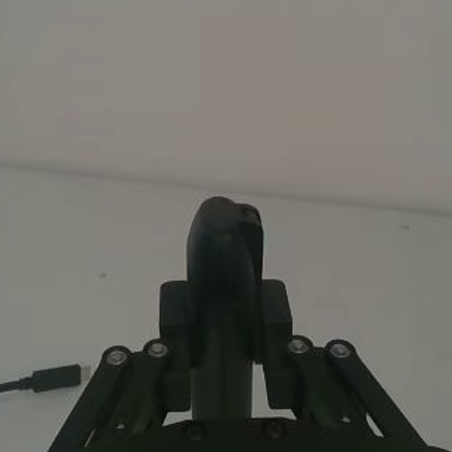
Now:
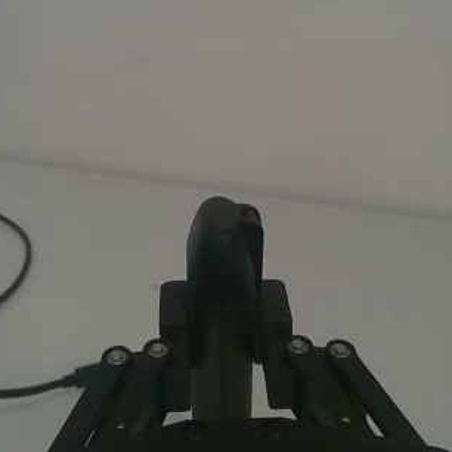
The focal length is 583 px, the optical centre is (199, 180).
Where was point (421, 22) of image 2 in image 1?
[360, 28]
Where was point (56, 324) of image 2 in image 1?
[6, 317]
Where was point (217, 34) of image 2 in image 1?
[167, 37]
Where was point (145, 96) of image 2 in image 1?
[97, 97]
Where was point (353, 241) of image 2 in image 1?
[298, 236]
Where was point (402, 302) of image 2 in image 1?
[342, 292]
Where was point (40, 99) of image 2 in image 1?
out of view
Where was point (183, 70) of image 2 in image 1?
[135, 71]
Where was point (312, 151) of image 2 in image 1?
[260, 151]
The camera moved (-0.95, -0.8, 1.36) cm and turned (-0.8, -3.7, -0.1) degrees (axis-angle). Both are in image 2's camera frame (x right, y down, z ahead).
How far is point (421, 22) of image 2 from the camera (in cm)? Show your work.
In image 1: (360, 28)
Lens distortion: small
Without the rotation = (360, 28) rotated by (0.8, 3.7, 0.1) degrees = (402, 16)
Parallax in x = 402 - 421 = -19 px
Pixels from centre = 402 - 199 = 203 px
Depth = (focal length * move right - pixels from centre * move ahead) / parallax = (583 * (-0.95) - 203 * 1.36) / (-19) = (-553.85 - 276.08) / (-19) = -829.93 / (-19) = 43.7 cm
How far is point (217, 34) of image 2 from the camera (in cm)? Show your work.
In image 1: (167, 37)
Lens distortion: small
Without the rotation = (167, 37) rotated by (0.8, 3.7, 0.1) degrees = (205, 29)
Parallax in x = 205 - 217 = -12 px
Pixels from centre = 205 - 199 = 6 px
Depth = (focal length * move right - pixels from centre * move ahead) / parallax = (583 * (-0.95) - 6 * 1.36) / (-12) = (-553.85 - 8.16) / (-12) = -562.01 / (-12) = 46.8 cm
